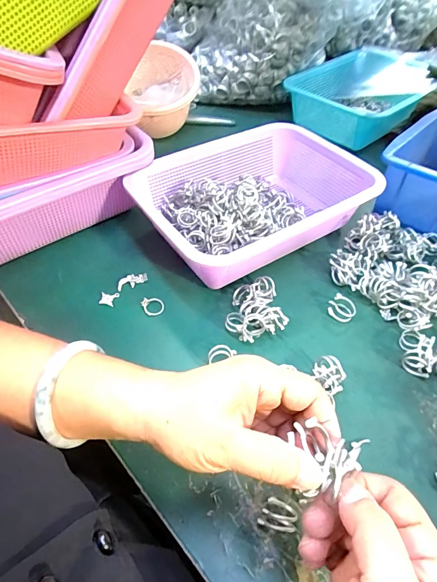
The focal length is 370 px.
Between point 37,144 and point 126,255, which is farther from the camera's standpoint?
point 126,255

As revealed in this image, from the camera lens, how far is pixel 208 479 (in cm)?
28.2

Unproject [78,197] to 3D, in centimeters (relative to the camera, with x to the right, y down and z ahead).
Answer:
(-15.2, -10.2, 40.0)

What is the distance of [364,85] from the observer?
27.41 inches

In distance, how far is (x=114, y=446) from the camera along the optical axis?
0.976 feet

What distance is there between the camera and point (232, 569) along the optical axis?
0.246m

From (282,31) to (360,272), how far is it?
0.476 m

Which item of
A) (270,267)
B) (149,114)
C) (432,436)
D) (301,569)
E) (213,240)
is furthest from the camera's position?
(149,114)

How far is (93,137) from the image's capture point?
1.296ft

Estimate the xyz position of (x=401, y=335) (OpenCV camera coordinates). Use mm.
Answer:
(182, 45, 366)

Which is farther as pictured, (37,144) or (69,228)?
(69,228)

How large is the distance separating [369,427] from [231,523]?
138mm

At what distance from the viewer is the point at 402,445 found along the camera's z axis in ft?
0.992

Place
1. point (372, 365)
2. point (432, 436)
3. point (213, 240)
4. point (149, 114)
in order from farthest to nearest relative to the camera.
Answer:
1. point (149, 114)
2. point (213, 240)
3. point (372, 365)
4. point (432, 436)

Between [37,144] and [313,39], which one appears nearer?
[37,144]

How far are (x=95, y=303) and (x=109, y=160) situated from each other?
0.535 ft

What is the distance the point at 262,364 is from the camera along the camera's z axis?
0.219 m

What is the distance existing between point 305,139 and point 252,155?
75mm

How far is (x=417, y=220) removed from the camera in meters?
0.465

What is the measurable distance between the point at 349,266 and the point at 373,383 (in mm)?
132

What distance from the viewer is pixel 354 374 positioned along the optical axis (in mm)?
344

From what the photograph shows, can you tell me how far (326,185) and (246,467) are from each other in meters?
0.404

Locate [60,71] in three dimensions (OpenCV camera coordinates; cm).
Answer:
(-13.6, -19.0, 31.7)
